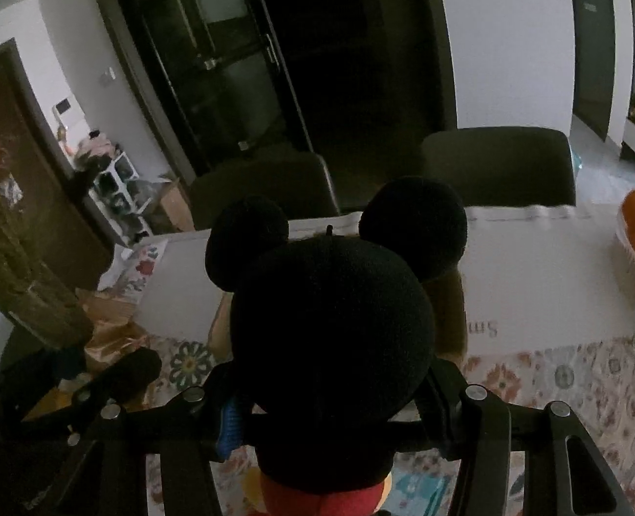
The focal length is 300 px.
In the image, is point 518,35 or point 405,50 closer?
point 518,35

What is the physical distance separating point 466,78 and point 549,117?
0.460 metres

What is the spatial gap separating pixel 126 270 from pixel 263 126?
1.162m

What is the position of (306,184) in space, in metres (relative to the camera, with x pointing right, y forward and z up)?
(-0.024, 0.606, 0.150)

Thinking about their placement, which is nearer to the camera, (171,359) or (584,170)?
(171,359)

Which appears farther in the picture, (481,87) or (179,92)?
(179,92)

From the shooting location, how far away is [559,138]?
17.61 inches

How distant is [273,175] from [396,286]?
0.583 meters

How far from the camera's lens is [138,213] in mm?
1644

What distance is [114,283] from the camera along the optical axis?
22.76 inches

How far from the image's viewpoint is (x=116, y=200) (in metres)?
1.615

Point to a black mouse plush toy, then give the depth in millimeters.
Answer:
(329, 350), 75 millimeters

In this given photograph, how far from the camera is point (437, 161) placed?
1.760 feet

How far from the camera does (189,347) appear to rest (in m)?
0.473

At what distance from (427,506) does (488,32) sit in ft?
4.561

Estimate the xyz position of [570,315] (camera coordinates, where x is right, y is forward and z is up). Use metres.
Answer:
(0.358, 0.312, -0.083)

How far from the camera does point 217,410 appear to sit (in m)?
0.073

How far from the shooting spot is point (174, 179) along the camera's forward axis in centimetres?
168.4
